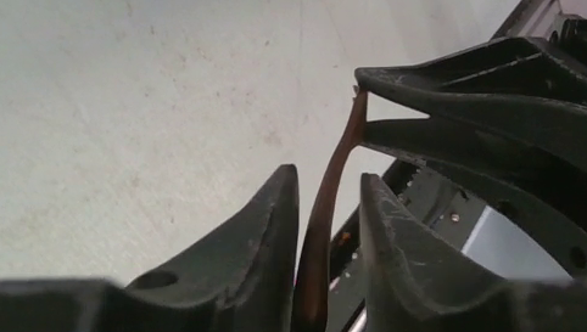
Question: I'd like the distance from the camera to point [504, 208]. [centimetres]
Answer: 20.0cm.

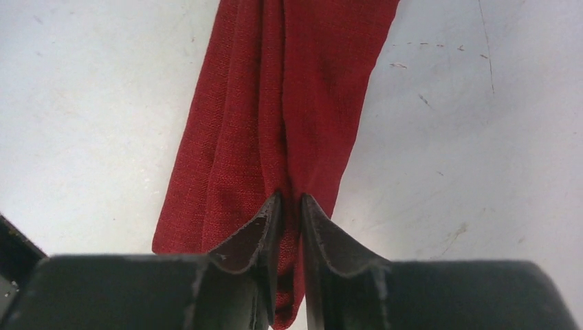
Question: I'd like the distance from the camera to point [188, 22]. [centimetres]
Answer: 15.2cm.

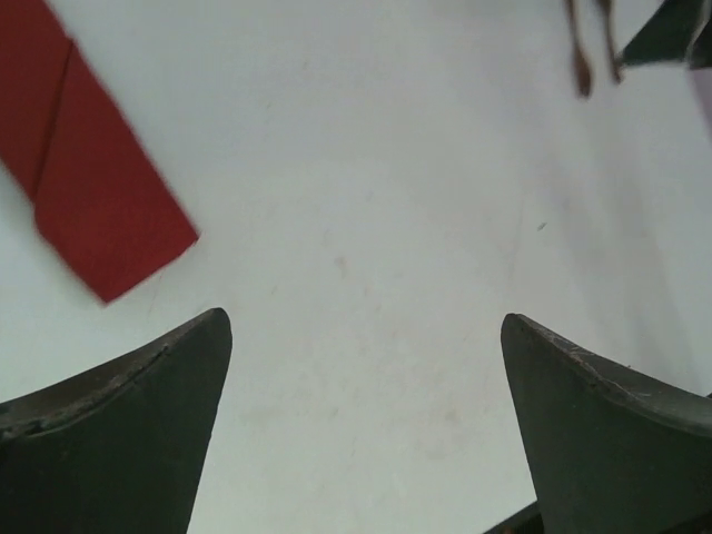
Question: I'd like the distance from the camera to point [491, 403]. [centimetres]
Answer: 44.5cm.

